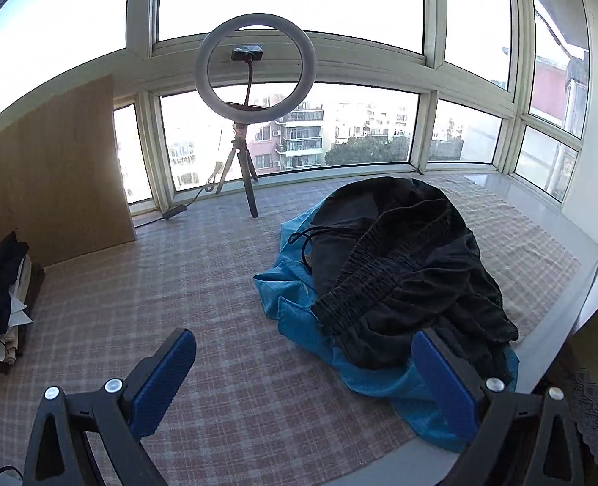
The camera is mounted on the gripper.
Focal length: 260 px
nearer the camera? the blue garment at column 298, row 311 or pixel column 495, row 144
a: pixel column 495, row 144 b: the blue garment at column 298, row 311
b
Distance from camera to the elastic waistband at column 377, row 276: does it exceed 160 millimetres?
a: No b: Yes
b
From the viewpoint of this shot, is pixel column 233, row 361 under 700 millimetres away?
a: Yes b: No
a
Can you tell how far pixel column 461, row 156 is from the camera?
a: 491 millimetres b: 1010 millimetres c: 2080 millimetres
b
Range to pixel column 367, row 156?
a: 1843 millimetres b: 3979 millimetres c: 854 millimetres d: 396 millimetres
c
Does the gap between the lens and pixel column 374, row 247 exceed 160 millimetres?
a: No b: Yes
b
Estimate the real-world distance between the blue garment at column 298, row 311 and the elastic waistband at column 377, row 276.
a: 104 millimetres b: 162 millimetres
a
